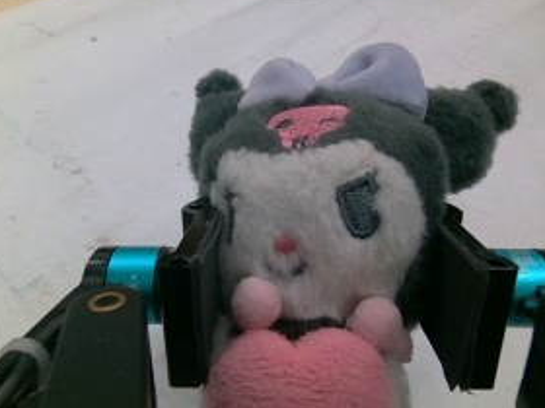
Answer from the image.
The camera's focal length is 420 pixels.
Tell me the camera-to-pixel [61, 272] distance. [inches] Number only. 7.8
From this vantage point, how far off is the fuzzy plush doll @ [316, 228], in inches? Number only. 3.1
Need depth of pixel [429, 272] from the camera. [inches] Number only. 3.4
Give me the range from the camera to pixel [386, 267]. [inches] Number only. 3.2
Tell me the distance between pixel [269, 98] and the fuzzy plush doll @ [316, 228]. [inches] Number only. 1.4
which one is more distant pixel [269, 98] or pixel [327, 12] pixel [327, 12]
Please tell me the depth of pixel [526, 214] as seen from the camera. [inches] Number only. 8.7
